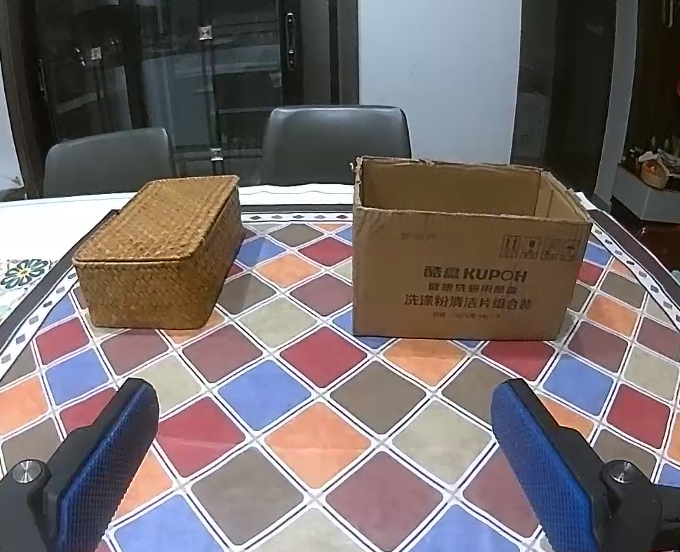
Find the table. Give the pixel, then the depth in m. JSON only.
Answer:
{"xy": [330, 487], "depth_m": 0.308}

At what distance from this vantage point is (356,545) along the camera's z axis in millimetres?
265

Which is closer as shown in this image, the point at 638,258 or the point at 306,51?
the point at 638,258

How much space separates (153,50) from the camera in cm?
146.5

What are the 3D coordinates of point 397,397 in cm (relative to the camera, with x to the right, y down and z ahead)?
(5.4, 11.3, 39.0)

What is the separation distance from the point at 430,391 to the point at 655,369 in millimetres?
277

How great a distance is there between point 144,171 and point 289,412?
78.7 centimetres

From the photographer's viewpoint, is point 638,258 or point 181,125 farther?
point 181,125

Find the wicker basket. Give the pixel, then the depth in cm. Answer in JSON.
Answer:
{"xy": [162, 263], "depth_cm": 42.6}

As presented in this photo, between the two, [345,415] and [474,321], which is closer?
[345,415]

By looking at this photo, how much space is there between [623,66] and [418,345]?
9.007 ft

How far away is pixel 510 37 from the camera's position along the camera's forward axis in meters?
1.307

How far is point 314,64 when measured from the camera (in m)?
1.491

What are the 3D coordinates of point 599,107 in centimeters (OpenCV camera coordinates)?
(185.6, -117.6, 249.7)

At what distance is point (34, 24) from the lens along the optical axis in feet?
4.468

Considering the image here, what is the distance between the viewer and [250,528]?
0.275 meters

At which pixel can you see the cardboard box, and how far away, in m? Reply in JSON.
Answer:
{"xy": [470, 270], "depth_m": 0.401}

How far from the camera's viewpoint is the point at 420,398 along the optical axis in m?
0.386

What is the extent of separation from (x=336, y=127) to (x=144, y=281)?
0.769 m

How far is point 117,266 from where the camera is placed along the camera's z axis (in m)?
0.426
